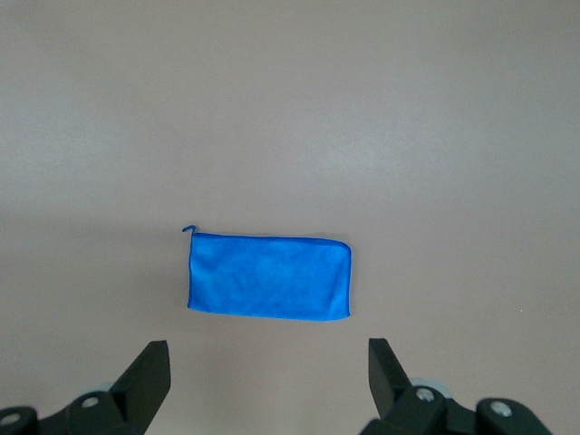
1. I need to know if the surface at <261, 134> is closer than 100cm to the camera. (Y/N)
Y
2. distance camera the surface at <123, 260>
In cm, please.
around 65.4cm
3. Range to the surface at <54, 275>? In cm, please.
around 66.0cm
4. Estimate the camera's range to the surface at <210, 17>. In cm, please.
around 59.9cm
